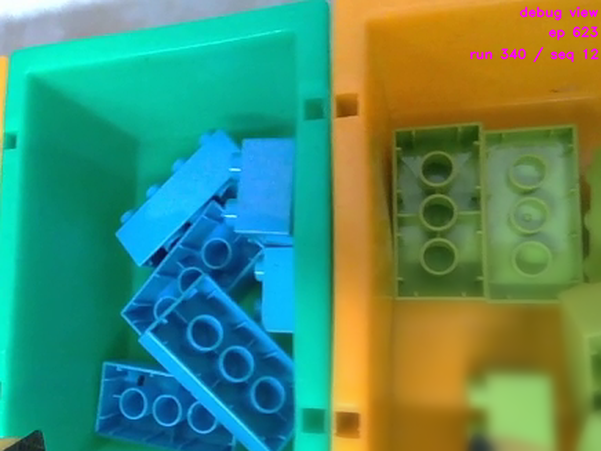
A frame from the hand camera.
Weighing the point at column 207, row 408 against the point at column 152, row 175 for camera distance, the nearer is the point at column 207, row 408.
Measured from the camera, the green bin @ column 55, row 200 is 8.0 in away.
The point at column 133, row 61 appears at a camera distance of 7.3 in.
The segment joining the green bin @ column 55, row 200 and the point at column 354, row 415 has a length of 5.4 in.
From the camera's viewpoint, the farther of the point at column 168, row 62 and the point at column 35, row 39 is the point at column 35, row 39.
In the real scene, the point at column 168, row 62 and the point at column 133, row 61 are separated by 0.5 in, point to point.
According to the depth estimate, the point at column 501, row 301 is 7.6 in from the camera.
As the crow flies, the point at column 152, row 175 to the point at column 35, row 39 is 4.6 in.
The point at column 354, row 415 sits 5.9 in from the camera.
